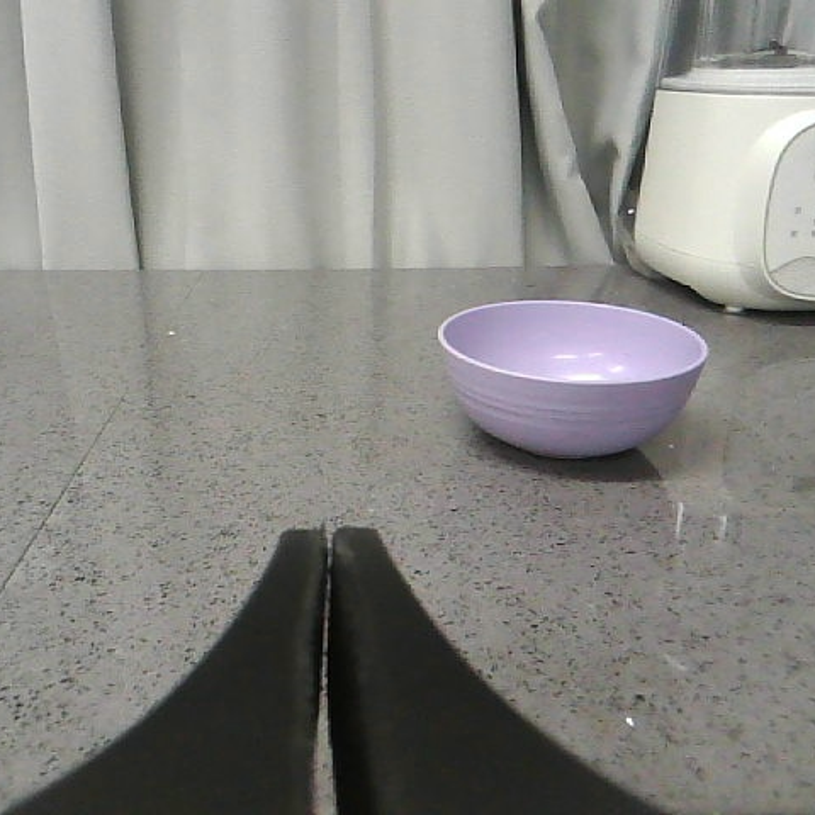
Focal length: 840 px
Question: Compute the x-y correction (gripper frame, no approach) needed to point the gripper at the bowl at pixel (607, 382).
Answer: Right by 127 mm; down by 65 mm.

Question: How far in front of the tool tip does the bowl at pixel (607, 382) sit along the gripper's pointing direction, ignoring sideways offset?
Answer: 251 mm.

